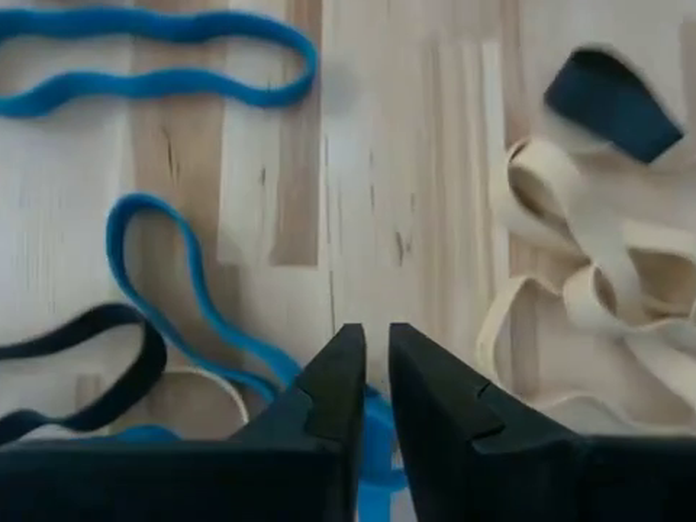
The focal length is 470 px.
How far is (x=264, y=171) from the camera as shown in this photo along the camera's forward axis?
211mm

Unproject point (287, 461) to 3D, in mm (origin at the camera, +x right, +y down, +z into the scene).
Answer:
(-4, 15, 35)

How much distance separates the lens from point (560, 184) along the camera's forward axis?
19.2 cm

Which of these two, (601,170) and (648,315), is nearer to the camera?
(648,315)

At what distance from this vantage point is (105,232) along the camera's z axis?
0.656ft

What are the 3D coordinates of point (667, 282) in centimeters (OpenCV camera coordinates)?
(14.1, 0.9, 20.9)

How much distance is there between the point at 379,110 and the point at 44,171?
5.97 inches

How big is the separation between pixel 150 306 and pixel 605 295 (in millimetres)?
190

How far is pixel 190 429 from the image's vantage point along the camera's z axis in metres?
0.189

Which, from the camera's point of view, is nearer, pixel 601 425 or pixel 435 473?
pixel 435 473

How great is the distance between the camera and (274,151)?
0.213 meters

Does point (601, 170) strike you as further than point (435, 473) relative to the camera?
Yes

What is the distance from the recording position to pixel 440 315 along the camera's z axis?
0.690ft

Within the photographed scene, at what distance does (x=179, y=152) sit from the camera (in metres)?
0.208

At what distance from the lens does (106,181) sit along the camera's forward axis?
0.666 ft

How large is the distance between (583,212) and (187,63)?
0.185 meters

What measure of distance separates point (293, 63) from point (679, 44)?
19.6 cm

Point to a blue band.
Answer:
[167, 276]
